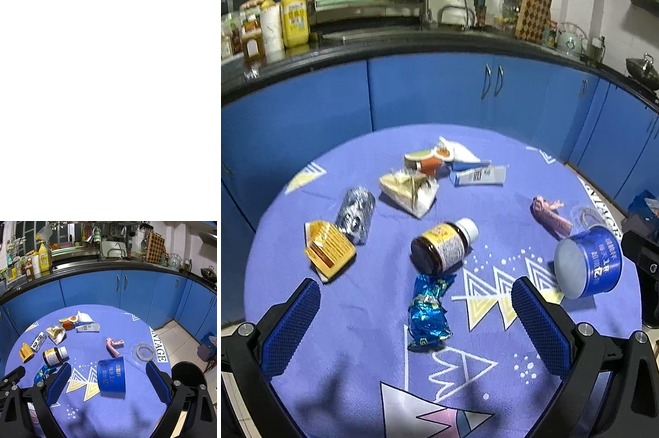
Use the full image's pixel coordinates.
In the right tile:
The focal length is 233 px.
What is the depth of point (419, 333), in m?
0.179
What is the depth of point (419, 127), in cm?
46.3
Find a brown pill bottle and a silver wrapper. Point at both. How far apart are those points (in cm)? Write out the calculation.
Brown pill bottle: pixel (442, 244), depth ~ 21.7 cm
Silver wrapper: pixel (356, 214), depth ~ 26.6 cm
Difference in the image plane ~ 9.9 cm
Depth difference = 26.6 - 21.7 = 4.9 cm
Total distance = sqrt(difference in the image plane**2 + depth difference**2) = sqrt(9.9**2 + 4.9**2) = 11.0 cm
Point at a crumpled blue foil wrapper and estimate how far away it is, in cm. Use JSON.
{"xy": [428, 317], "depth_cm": 18.3}
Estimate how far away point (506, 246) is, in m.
0.268
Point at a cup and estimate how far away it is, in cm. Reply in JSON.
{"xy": [589, 264], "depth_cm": 17.4}
